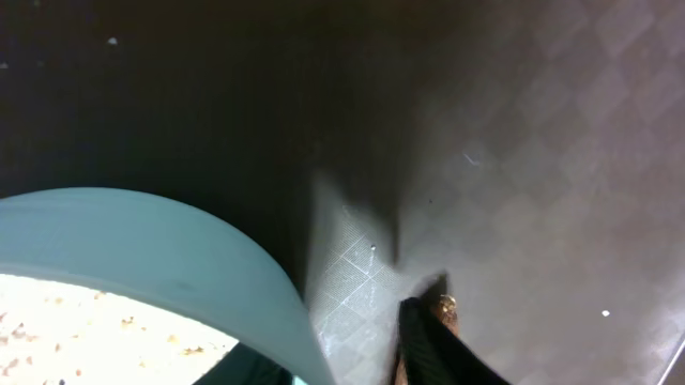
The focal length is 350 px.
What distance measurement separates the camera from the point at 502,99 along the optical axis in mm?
88

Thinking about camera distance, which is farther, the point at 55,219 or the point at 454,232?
the point at 454,232

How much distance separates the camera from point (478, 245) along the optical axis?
10.7 cm

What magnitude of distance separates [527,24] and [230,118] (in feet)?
0.24

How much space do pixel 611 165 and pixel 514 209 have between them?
1.22 inches

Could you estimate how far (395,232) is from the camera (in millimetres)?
100

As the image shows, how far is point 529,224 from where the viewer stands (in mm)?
106

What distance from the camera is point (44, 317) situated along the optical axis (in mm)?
88

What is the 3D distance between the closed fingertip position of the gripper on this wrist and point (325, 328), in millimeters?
20

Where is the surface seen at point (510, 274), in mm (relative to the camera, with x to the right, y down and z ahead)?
(54, 27, 113)

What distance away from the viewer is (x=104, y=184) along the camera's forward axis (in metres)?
0.08

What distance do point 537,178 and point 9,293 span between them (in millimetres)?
142

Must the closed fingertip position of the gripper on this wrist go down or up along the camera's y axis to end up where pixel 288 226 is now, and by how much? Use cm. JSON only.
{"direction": "up", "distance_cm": 2.5}

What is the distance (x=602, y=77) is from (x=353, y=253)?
0.08 metres

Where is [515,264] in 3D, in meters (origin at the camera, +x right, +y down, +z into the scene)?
(0.055, 0.023, 0.112)

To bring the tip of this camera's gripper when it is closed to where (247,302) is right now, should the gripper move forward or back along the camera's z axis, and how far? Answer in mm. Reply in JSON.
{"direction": "back", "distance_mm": 27}

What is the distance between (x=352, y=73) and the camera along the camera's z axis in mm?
81

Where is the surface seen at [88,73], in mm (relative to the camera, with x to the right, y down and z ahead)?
(-55, -26, 73)

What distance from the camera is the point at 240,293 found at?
0.07 metres

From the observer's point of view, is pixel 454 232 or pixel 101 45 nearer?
pixel 101 45

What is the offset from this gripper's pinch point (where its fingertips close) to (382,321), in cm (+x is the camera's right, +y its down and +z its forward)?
(1.3, 0.8, 1.9)

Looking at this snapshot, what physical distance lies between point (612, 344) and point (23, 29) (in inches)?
8.09

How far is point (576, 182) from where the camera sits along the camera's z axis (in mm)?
102

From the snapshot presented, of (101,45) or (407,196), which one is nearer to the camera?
(101,45)

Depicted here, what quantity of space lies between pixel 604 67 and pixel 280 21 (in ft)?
0.27
